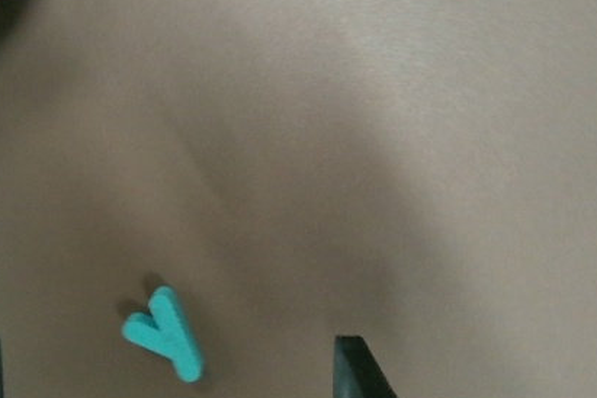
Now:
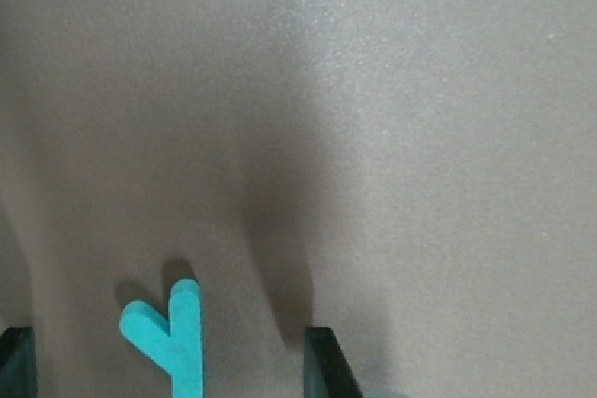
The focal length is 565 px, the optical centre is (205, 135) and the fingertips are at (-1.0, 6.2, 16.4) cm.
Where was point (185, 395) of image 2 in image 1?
[187, 371]
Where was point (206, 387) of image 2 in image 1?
[204, 361]
